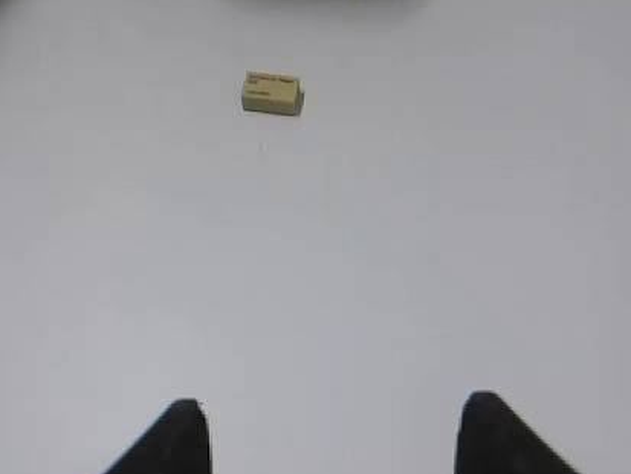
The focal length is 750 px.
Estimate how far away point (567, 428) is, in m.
0.344
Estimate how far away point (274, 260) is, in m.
0.386
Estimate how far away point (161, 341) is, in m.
0.361
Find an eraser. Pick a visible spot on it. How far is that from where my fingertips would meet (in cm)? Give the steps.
Where the fingertips would meet: pixel (338, 454), depth ≈ 12.1 cm
Eraser: pixel (269, 92), depth ≈ 43.5 cm
Ahead = object depth - fingertip depth = 43.5 - 12.1 = 31.4 cm
Right of the fingertips ≈ -4.3 cm
Down from the fingertips ≈ -14.4 cm
Distance = sqrt(ahead^2 + right^2 + down^2) = sqrt(31.4^2 + (-4.3)^2 + (-14.4)^2) = 34.8 cm
